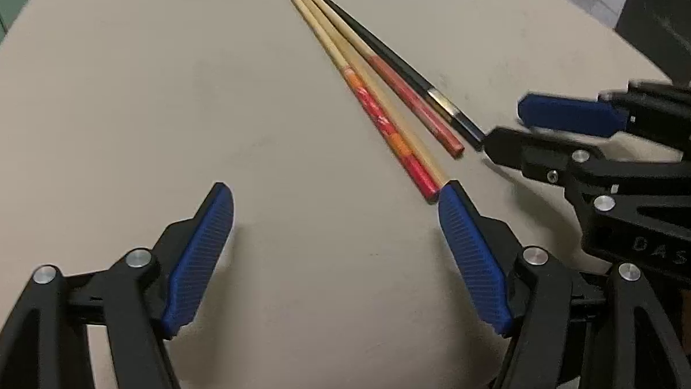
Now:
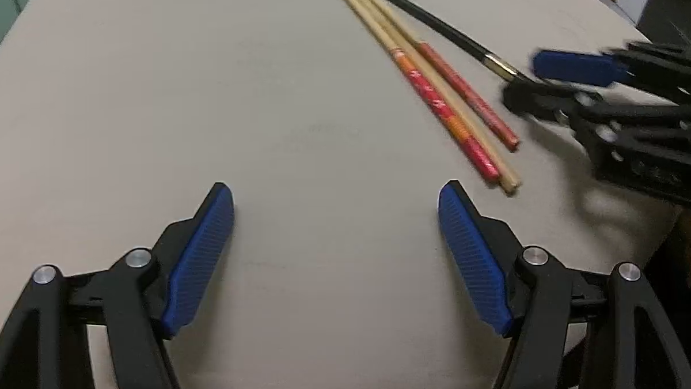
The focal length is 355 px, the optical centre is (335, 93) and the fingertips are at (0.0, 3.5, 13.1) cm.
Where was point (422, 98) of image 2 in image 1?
[368, 115]
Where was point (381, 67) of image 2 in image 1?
[333, 84]
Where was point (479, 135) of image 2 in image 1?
[421, 151]
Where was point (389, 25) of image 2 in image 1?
[343, 42]
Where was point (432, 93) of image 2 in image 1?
[378, 110]
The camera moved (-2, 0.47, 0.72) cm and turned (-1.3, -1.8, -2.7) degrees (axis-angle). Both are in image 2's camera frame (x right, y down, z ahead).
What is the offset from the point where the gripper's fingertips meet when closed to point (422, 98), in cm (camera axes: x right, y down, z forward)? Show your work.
Match in image 1: (368, 115)
Lens distortion: small
With the camera's turn undone = (368, 115) rotated by (1.3, 1.8, 2.7) degrees = (378, 109)
Parallax in x = 378 - 422 = -44 px
Pixels from centre = 378 - 335 = 43 px
Depth = (focal length * move right - pixels from centre * move ahead) / parallax = (355 * (-2) - 43 * 0.72) / (-44) = (-710 - 30.96) / (-44) = -740.96 / (-44) = 16.8 cm
Right of the camera = (x - centre x) * depth / focal length = (422 - 335) * 16.8 / 355 = 4.1 cm
Down from the camera = (y - centre y) * depth / focal length = (98 - 93) * 16.8 / 355 = 0.2 cm
From the fingertips = (right, down, depth) - fingertips = (4.1, 0.2, 16.8) - (0.0, 3.5, 13.1) = (4.1, -3.3, 3.7) cm
If I closed now, would that point be between the fingertips? no
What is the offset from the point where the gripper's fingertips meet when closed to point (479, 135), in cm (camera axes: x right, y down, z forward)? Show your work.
Match in image 1: (421, 151)
Lens distortion: too large to triangulate
Estimated depth ≈ 14.6 cm
Right of the camera ≈ 6.4 cm
Down from the camera ≈ 1.9 cm
From the fingertips = (right, down, depth) - fingertips = (6.4, 1.9, 14.6) - (0.0, 3.5, 13.1) = (6.4, -1.6, 1.5) cm
If I closed now, would that point be between the fingertips? no
